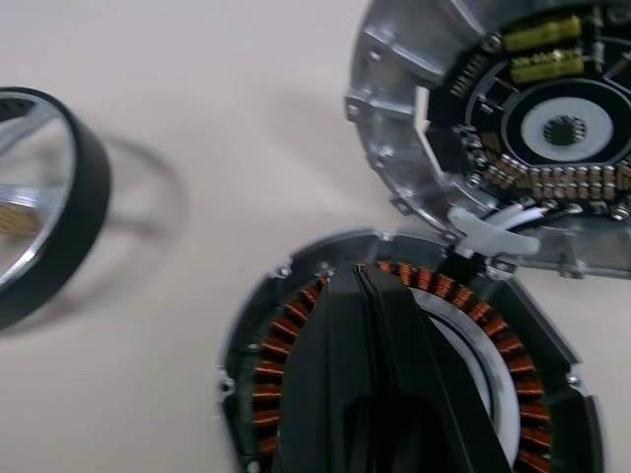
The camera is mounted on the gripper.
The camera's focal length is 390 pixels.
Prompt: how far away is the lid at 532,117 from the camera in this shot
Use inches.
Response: 3.2

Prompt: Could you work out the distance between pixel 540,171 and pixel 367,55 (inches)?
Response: 1.9

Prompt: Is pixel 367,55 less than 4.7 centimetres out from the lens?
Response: Nope

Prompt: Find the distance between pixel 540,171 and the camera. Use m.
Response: 0.089

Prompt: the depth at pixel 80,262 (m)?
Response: 0.112

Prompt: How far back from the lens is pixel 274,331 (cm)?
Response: 10.6

